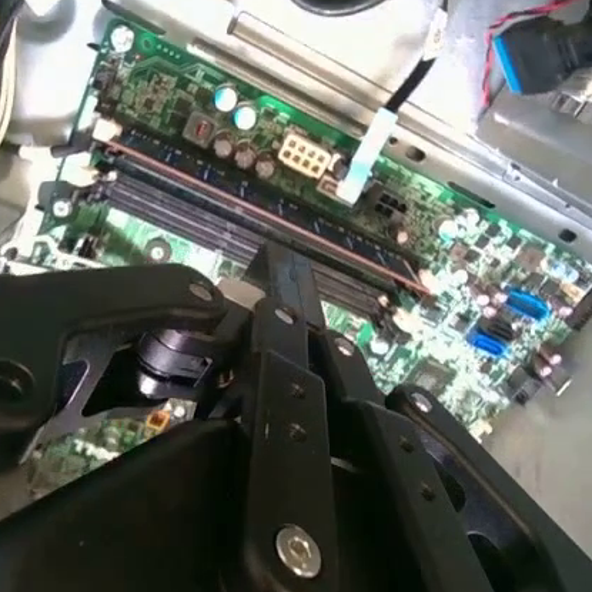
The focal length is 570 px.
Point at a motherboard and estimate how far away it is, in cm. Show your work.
Position in the image: (458, 305)
Endpoints: (84, 149), (569, 368)
Apparent size = √((569 - 84)² + (368 - 149)²) = 532 px
Actual size ≈ 24.0 cm
Depth = focal length · actual size / apparent size = 570 · 24.0 / 532 = 25.7 cm
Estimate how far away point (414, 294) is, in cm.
24.1
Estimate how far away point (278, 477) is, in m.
0.072
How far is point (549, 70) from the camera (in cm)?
17.7
